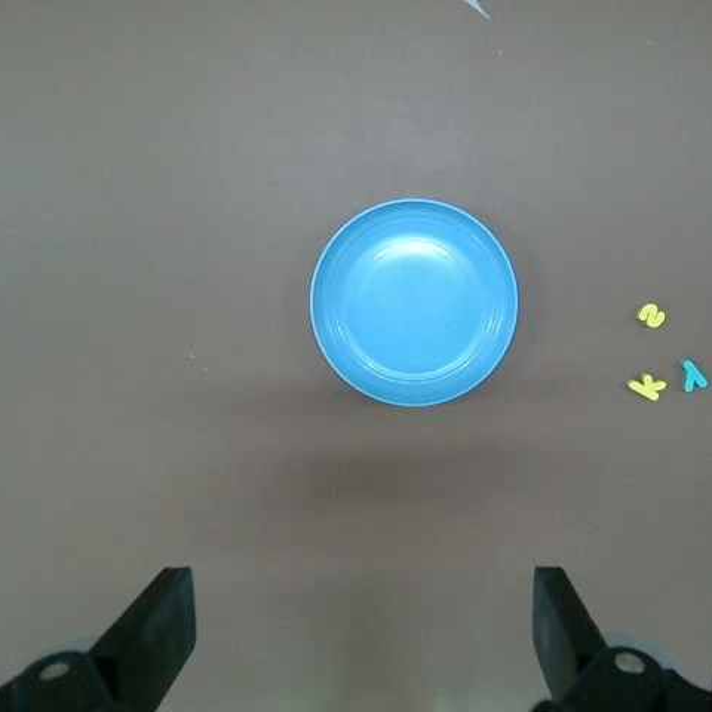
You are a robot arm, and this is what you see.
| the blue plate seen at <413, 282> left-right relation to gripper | Right |
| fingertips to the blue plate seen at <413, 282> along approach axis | 405mm |
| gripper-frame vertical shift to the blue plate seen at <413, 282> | 105mm up |
